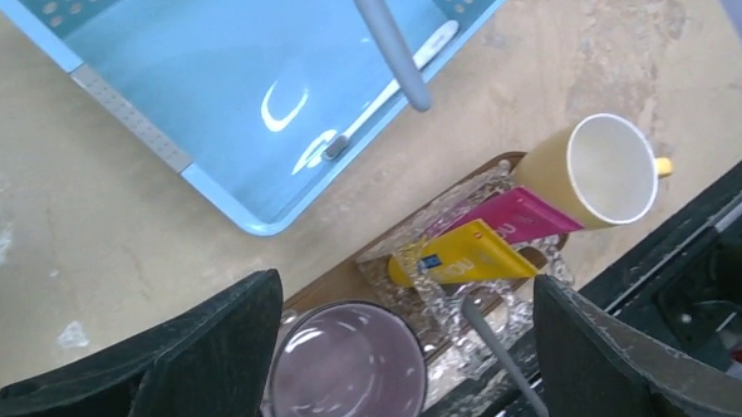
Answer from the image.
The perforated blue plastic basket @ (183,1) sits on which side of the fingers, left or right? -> Left
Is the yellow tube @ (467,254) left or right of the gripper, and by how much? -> Right: 27 mm
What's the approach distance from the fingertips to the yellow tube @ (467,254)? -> 96 mm
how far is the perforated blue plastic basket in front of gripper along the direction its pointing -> 302 mm
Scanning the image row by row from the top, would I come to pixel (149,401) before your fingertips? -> No
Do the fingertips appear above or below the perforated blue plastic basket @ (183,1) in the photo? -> Below
